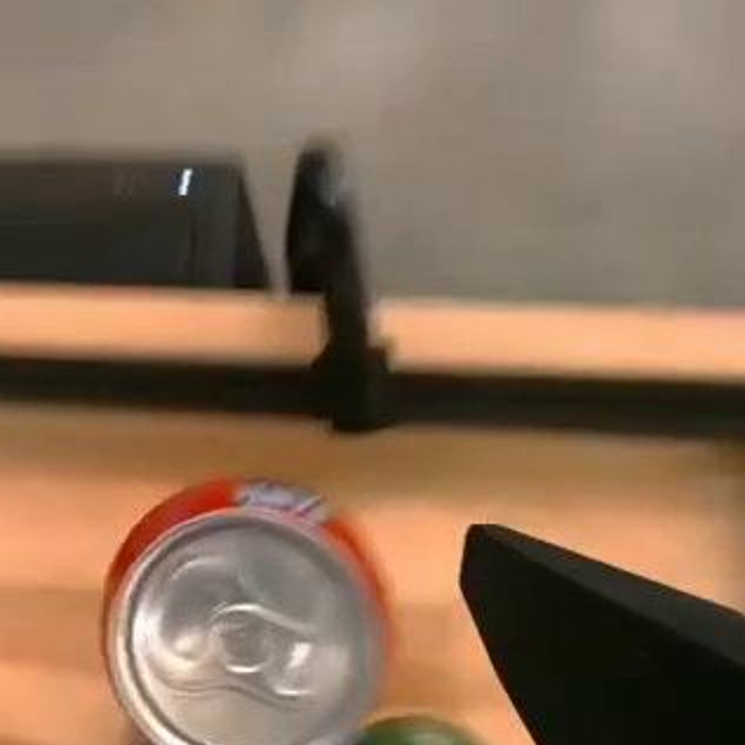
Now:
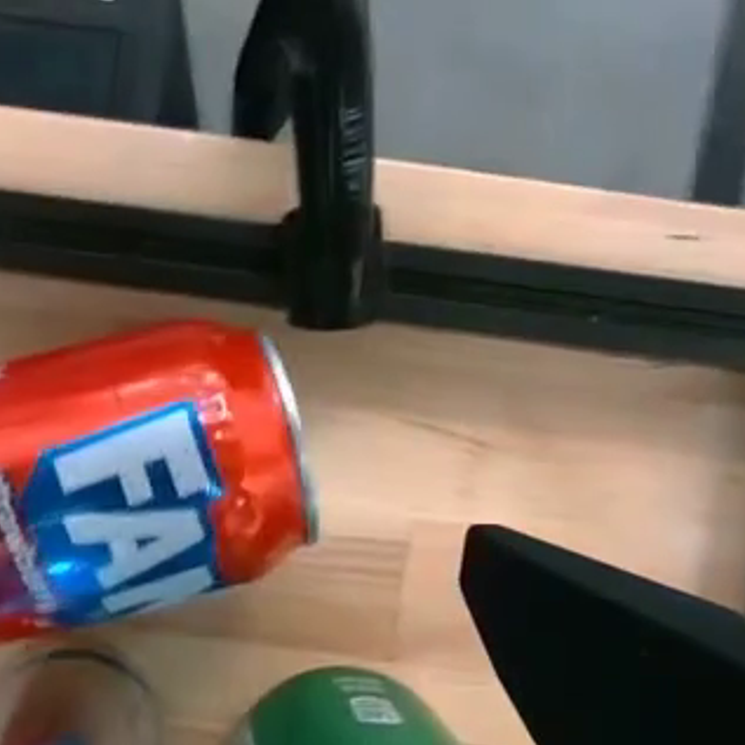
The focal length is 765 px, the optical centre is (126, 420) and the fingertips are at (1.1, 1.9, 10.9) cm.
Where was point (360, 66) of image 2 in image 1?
[353, 242]
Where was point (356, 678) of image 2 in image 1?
[423, 723]
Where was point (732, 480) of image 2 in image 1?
[742, 538]
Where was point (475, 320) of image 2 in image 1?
[485, 418]
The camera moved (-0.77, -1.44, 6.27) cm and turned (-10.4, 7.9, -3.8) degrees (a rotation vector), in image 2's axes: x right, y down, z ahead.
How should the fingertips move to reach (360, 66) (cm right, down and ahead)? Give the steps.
Match in image 1: (353, 242)
Lens distortion: small
With the camera's turn undone = (353, 242) rotated by (10.4, -7.9, 3.8) degrees = (268, 109)
Shift in x = 268 - 360 = -92 px
Pixels from centre = 268 - 126 = 142 px
Depth = (focal length * move right - pixels from centre * move ahead) / shift = (765 * (-0.77) - 142 * 6.27) / (-92) = (-589.05 - 890.34) / (-92) = -1479.39 / (-92) = 16.1 cm
Right of the camera = (x - centre x) * depth / focal length = (360 - 126) * 16.1 / 765 = 4.9 cm
Down from the camera = (y - centre y) * depth / focal length = (66 - 420) * 16.1 / 765 = -7.5 cm
From the fingertips = (right, down, depth) - fingertips = (4.9, -7.5, 16.1) - (1.1, 1.9, 10.9) = (3.8, -9.4, 5.2) cm
Between the fingers? no
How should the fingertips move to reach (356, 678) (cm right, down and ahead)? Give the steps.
Match in image 1: (423, 723)
Lens distortion: small
With the camera's turn undone = (423, 723) rotated by (10.4, -7.9, 3.8) degrees = (281, 577)
Shift in y = 577 - 678 = -101 px
Pixels from centre = 577 - 420 = 157 px
Depth = (focal length * move down - pixels from centre * move ahead) / shift = (765 * (-1.44) - 157 * 6.27) / (-101) = (-1101.6 - 984.39) / (-101) = -2085.99 / (-101) = 20.7 cm
Right of the camera = (x - centre x) * depth / focal length = (356 - 126) * 20.7 / 765 = 6.2 cm
Down from the camera = (y - centre y) * depth / focal length = (678 - 420) * 20.7 / 765 = 7.0 cm
From the fingertips = (right, down, depth) - fingertips = (6.2, 7.0, 20.7) - (1.1, 1.9, 10.9) = (5.1, 5.1, 9.8) cm
Between the fingers? no
